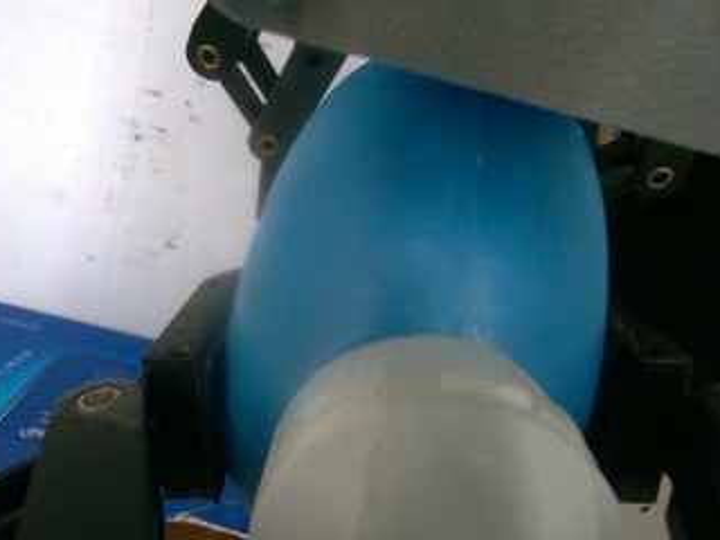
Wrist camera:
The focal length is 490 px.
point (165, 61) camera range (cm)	31.4
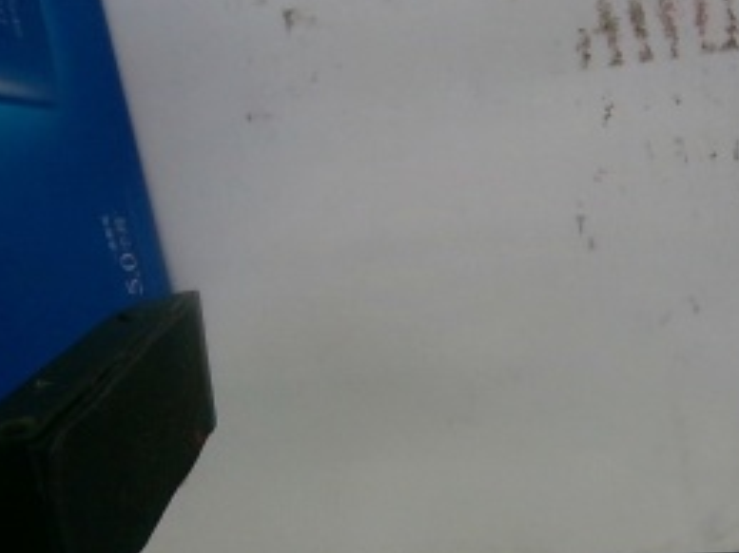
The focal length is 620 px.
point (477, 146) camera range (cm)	25.0
